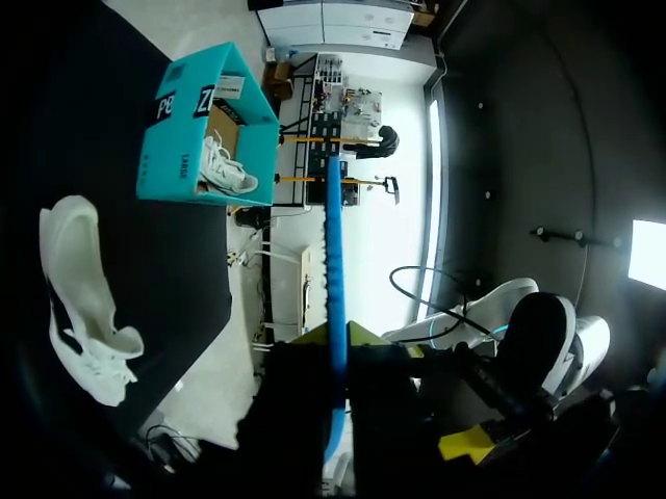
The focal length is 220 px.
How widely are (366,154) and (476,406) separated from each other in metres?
4.037

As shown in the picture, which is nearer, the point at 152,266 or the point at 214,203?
the point at 152,266

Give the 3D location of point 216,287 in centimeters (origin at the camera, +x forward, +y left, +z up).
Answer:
(58.9, 37.0, -13.2)

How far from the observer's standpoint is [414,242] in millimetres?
3200

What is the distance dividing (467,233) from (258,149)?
3255 mm

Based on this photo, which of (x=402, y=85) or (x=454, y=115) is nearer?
(x=454, y=115)

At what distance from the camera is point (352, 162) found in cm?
301.4

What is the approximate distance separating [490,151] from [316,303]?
3570 millimetres

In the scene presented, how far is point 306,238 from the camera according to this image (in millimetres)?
3186

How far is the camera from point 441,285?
3098mm

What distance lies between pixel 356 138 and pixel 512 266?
2.627 metres

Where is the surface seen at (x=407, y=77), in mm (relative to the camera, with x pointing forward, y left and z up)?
(2812, -1188, 2863)

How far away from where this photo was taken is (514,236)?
7.216 feet

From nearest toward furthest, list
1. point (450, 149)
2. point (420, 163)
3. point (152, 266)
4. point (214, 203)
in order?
1. point (152, 266)
2. point (214, 203)
3. point (450, 149)
4. point (420, 163)

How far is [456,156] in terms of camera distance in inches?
110.46

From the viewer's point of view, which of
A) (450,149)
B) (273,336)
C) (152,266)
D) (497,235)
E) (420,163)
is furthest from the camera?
(273,336)

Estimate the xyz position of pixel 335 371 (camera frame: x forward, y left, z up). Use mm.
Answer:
(74, 1, -49)

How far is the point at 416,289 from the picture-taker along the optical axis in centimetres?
329.0

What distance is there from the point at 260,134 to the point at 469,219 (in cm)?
325.2

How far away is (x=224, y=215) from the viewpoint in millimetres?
623

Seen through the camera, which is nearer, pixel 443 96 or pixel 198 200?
pixel 198 200

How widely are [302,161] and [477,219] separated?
110.18 inches

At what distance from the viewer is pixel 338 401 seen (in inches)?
2.82
